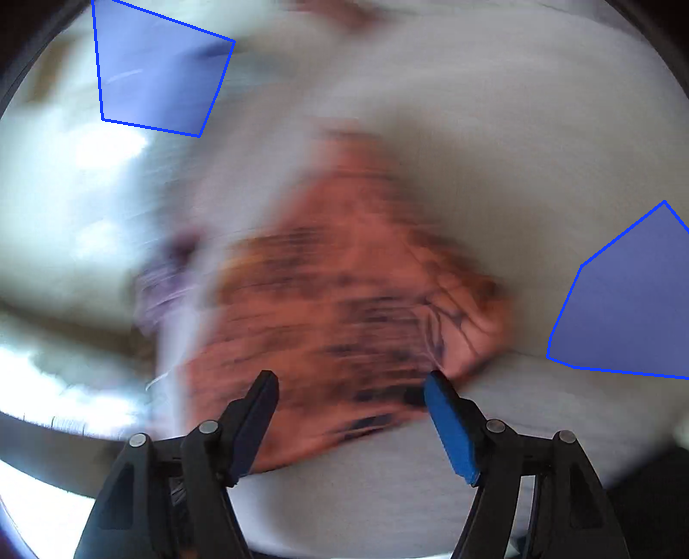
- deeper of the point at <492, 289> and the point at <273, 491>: The point at <273, 491>.
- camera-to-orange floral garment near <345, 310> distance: 7.6 in.
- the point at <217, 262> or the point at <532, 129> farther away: The point at <217, 262>.
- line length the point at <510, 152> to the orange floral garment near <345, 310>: 6.4 in.
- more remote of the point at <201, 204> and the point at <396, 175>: The point at <201, 204>.
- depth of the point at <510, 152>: 5.1 in.
